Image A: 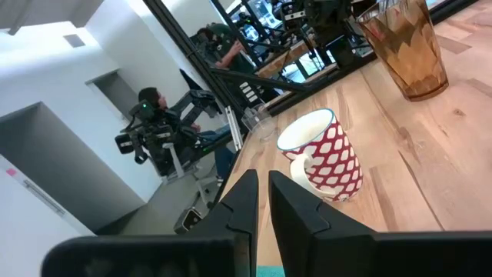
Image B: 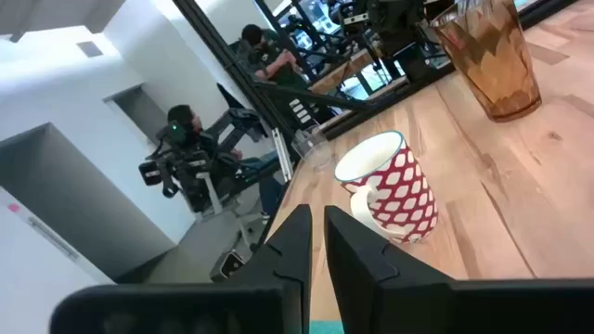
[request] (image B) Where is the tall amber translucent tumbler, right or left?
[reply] Right.
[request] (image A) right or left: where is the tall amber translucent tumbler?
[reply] Right.
